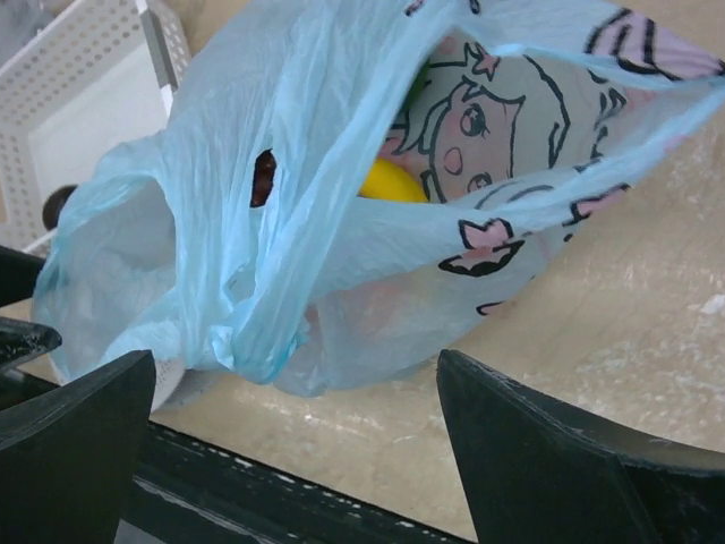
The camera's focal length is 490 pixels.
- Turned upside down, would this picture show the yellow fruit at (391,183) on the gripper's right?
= no
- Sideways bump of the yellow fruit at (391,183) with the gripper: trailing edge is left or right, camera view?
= left
